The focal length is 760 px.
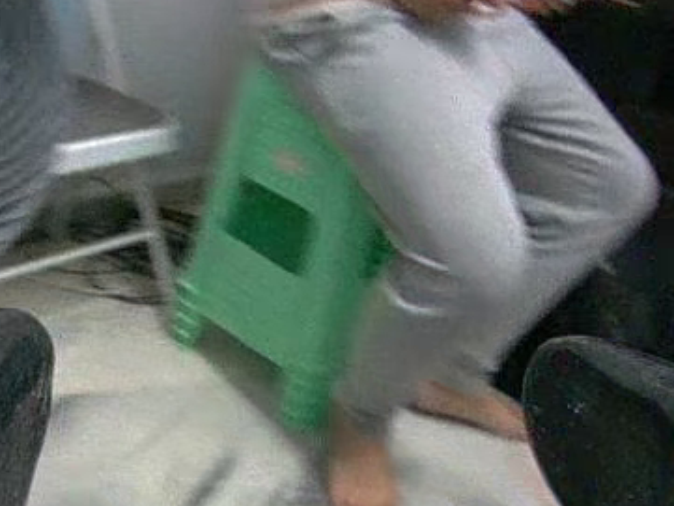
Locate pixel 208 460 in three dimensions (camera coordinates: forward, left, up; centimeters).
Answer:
(109.1, 19.0, -30.6)

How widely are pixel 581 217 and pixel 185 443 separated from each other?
0.64m

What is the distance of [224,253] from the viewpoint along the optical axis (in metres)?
1.21

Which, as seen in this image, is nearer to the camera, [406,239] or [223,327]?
[406,239]

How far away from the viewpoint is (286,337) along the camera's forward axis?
1177 millimetres

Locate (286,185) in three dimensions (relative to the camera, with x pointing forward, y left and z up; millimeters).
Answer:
(1110, 75, 96)

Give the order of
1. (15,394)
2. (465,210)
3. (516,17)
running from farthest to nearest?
(516,17) > (465,210) > (15,394)

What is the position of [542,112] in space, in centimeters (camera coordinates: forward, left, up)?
(104.2, -26.3, 18.0)

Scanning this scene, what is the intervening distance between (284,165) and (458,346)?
365 mm

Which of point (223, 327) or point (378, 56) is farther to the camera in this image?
point (223, 327)

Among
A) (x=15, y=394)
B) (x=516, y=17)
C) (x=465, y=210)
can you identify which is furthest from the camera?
(x=516, y=17)

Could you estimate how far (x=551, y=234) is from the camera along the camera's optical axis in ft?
3.51

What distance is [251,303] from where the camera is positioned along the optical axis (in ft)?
3.94

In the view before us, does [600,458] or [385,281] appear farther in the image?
[385,281]

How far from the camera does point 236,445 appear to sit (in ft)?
3.72

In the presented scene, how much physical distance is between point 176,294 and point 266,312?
20.8 centimetres

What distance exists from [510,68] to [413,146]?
231 millimetres

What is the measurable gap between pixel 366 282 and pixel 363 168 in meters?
0.24

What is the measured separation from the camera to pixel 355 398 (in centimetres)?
103.3

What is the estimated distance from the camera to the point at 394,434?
1.26 meters

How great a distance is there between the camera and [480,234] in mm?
858

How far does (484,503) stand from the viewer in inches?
46.37

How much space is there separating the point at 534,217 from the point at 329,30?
38.5 centimetres
